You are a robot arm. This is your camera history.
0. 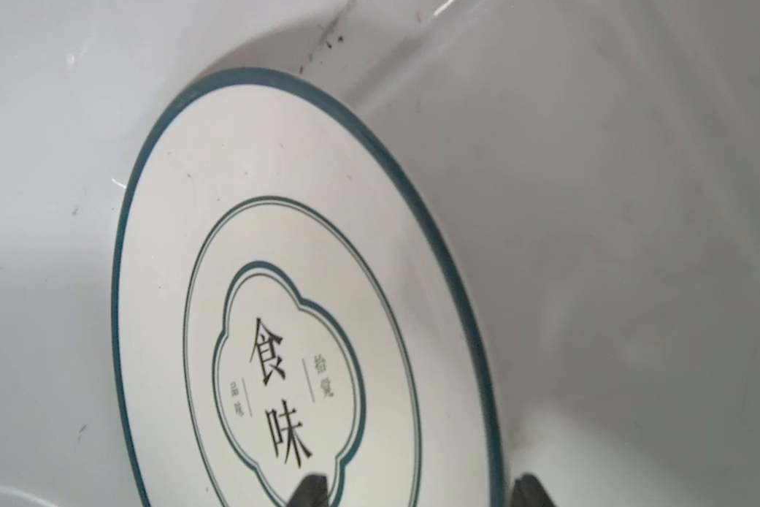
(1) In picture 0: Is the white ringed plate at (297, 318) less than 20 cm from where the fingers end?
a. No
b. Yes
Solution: b
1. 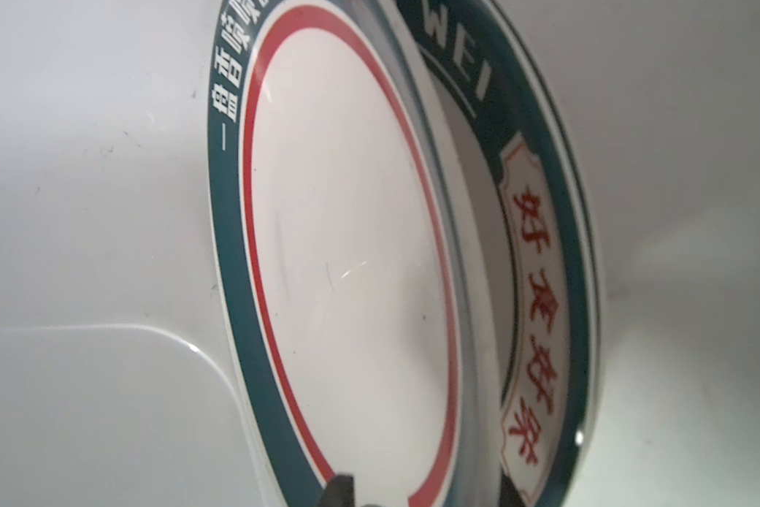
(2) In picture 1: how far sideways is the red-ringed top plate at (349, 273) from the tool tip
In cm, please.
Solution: Left by 1.9 cm
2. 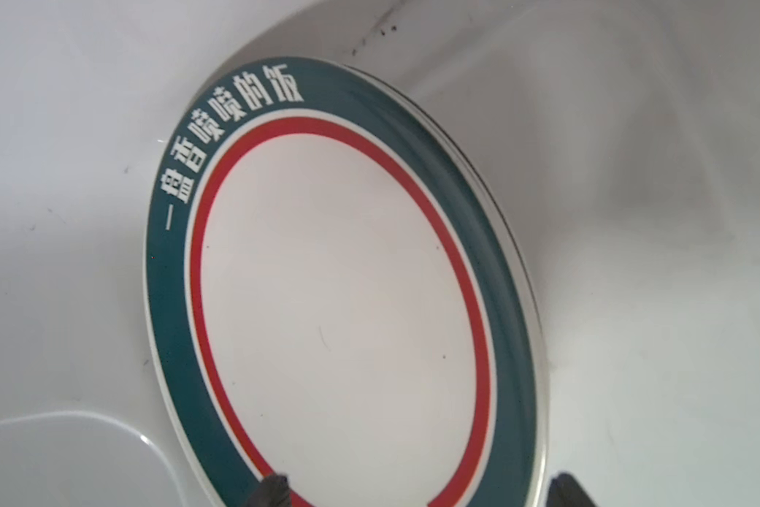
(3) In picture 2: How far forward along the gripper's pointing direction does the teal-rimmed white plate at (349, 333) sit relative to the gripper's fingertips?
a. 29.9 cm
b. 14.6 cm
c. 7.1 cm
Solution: c
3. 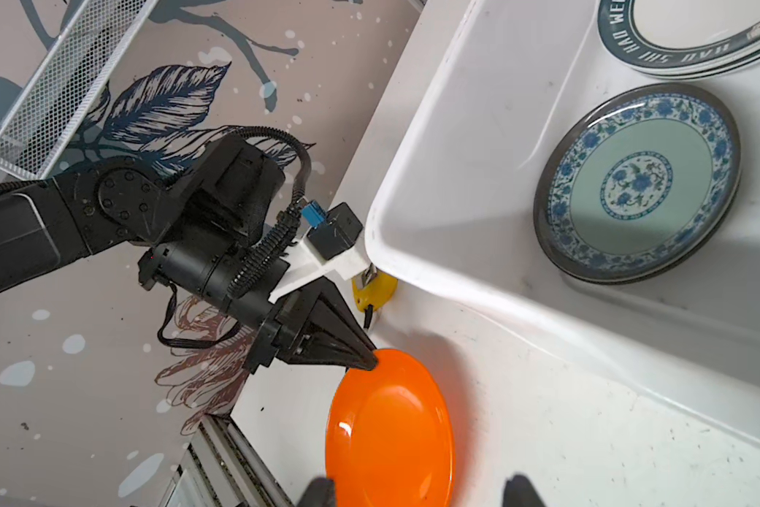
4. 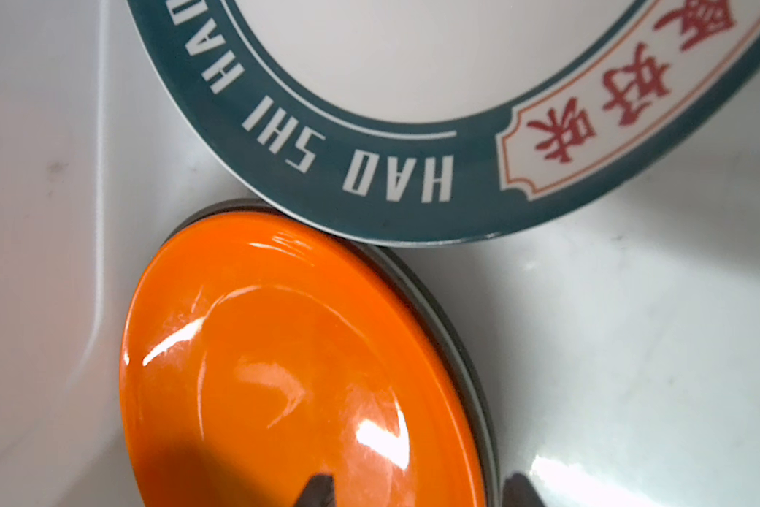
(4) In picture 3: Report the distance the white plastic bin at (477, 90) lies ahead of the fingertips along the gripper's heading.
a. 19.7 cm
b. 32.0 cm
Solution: b
